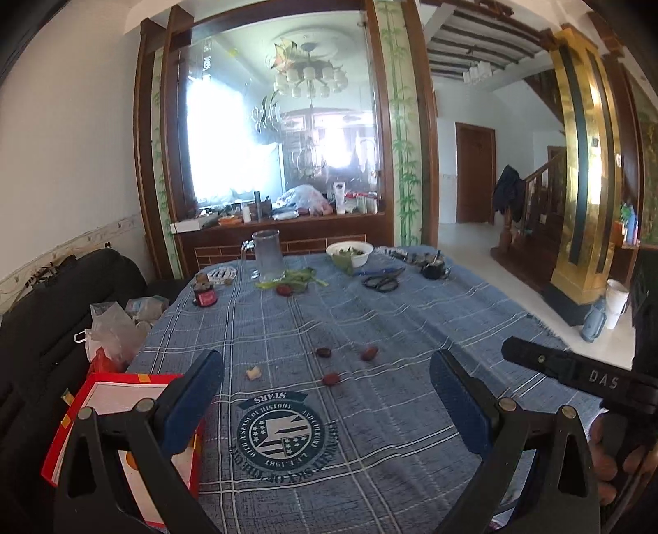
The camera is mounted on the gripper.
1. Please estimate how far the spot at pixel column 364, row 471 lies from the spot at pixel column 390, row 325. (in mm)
313 mm
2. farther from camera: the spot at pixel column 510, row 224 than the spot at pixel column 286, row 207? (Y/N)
Y
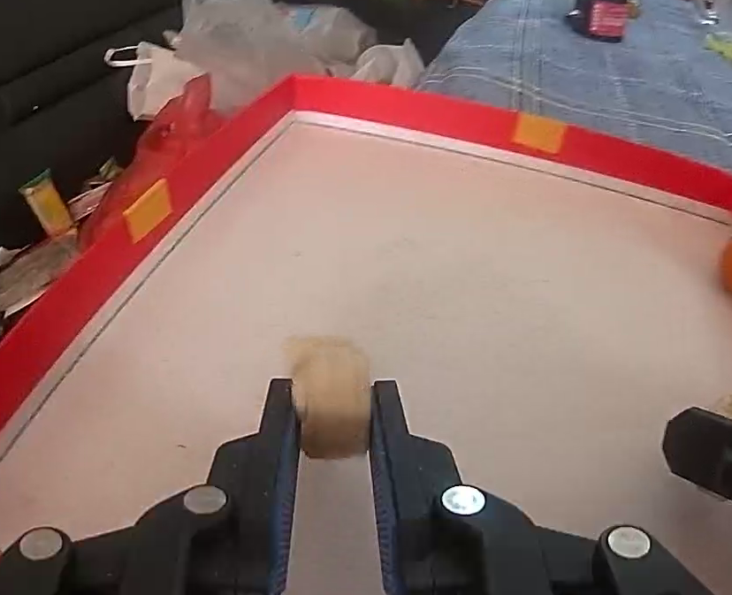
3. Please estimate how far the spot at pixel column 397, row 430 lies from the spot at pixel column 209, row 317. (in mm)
97 mm
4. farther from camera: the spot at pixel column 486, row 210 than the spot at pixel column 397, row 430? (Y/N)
Y
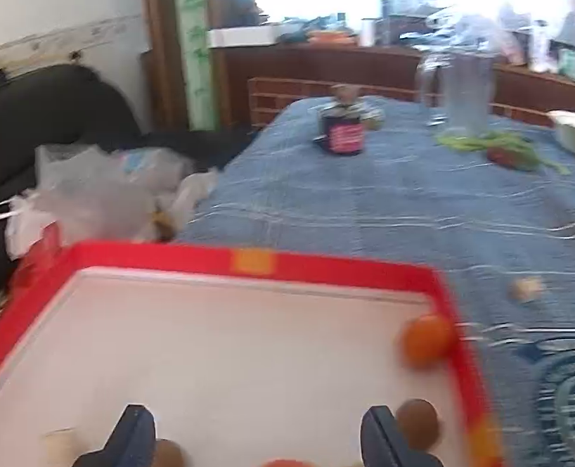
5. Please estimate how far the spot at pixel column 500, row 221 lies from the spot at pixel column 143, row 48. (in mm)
1679 mm
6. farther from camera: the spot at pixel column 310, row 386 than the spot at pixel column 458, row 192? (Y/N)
N
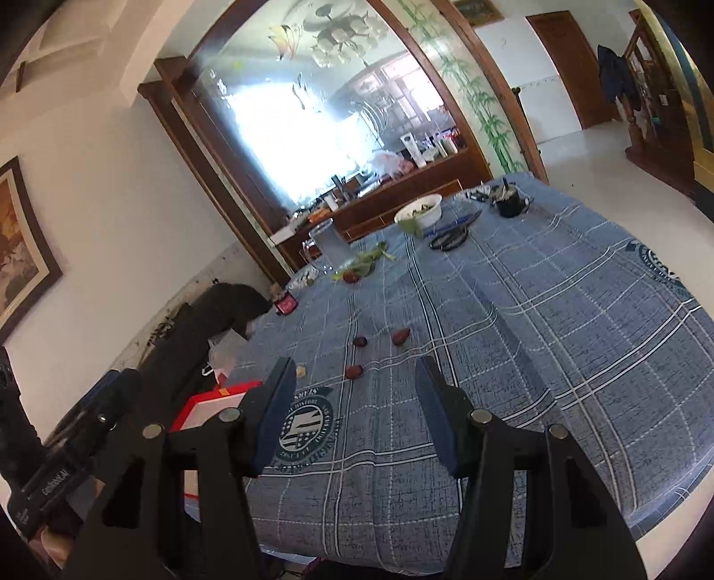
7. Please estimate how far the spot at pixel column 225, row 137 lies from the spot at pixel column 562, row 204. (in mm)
1801 mm
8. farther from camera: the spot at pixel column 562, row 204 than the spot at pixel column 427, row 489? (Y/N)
Y
